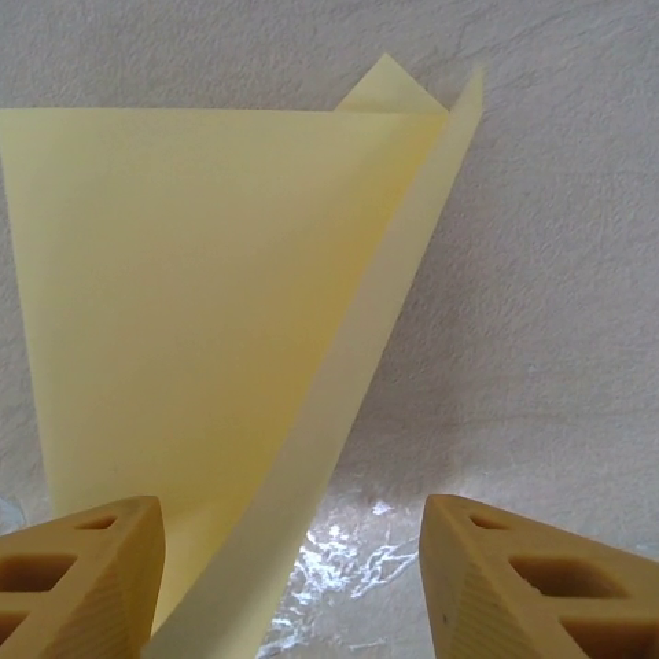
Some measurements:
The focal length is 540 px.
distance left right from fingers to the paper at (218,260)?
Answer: left: 15 mm
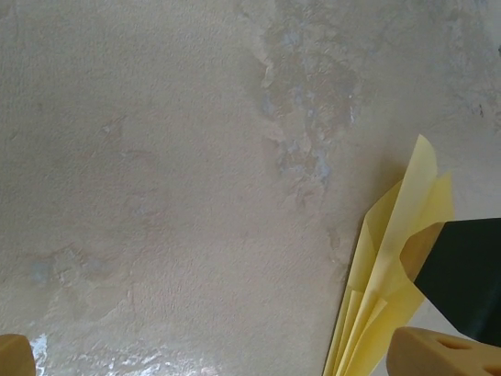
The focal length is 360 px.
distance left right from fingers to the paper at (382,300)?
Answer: right: 116 mm
